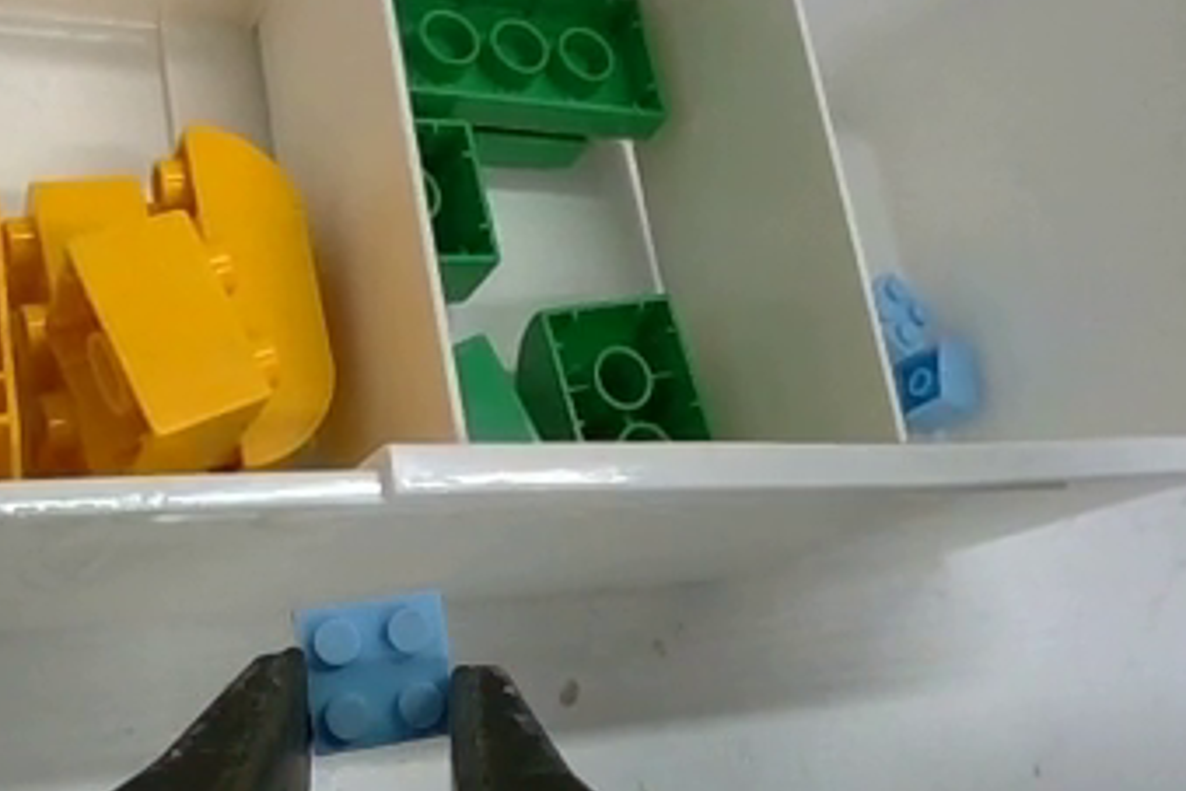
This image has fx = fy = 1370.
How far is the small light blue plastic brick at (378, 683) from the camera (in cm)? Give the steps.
Physical size ~ 1.6 cm
Opposite edges: (366, 604), (388, 742)
Apparent size = sqrt((388 - 366)**2 + (742 - 604)**2) = 140 px
Depth = focal length * physical size / apparent size = 1370 * 1.6 / 140 = 15.7 cm
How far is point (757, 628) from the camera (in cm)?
30.0
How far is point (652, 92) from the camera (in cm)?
29.0
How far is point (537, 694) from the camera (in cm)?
27.5
